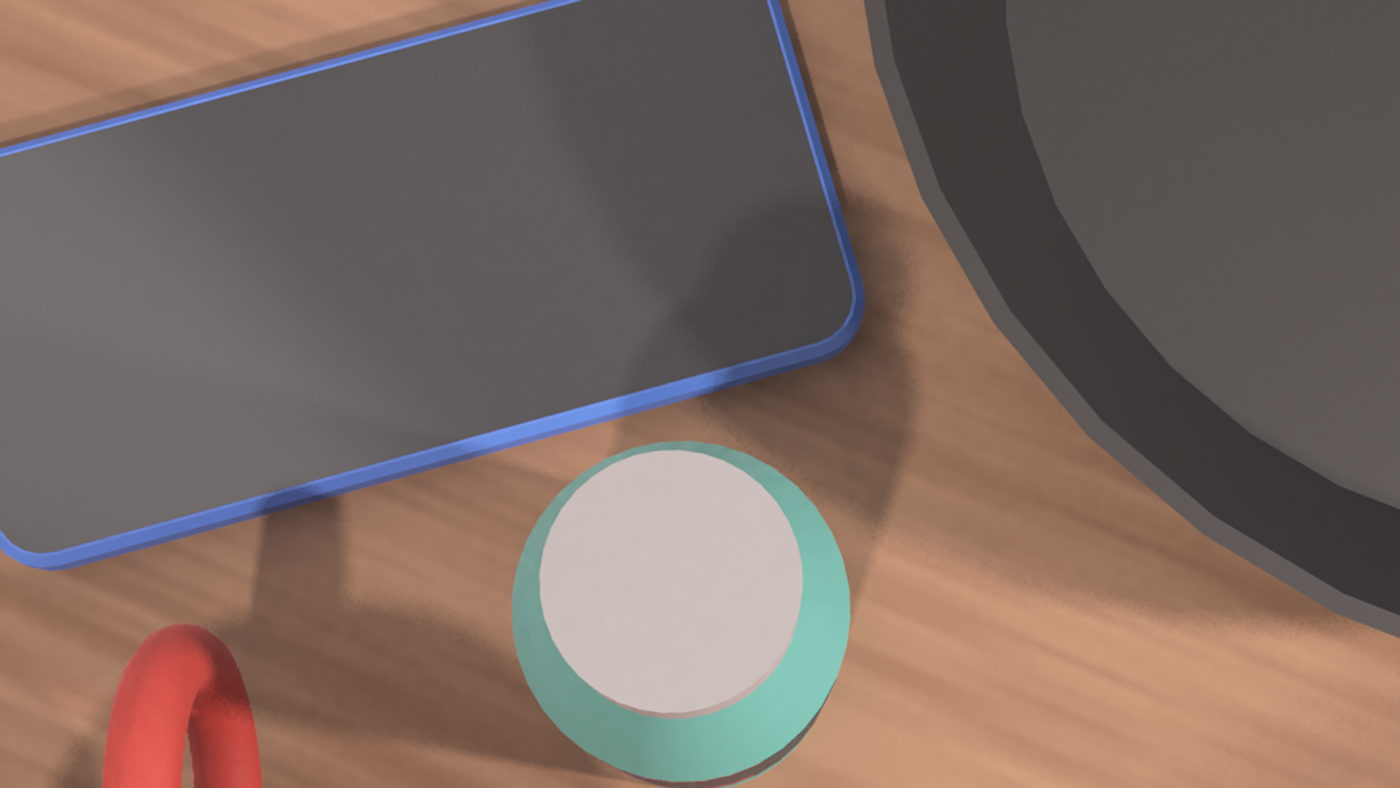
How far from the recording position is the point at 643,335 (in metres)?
0.36

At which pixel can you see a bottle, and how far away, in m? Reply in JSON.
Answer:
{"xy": [682, 614], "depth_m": 0.256}

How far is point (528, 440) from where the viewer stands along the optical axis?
1.190ft

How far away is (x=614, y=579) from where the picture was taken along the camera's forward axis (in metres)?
0.26

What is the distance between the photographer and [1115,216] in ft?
1.20

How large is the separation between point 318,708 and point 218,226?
7.9cm

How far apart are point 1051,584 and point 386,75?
0.445 feet

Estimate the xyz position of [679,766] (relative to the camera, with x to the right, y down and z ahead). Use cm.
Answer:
(-0.3, 4.6, 28.1)

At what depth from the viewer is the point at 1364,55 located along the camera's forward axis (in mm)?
371

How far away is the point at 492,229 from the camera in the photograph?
0.36m

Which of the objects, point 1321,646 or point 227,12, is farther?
point 227,12

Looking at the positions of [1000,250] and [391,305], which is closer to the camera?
[1000,250]

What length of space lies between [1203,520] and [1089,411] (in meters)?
0.02

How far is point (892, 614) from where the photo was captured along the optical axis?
35.9 cm

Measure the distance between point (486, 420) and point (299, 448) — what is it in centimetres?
3.0

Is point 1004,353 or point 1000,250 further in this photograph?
point 1004,353

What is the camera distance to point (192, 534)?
0.36m

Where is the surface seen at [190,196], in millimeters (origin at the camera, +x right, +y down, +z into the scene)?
(-83, -32, 367)
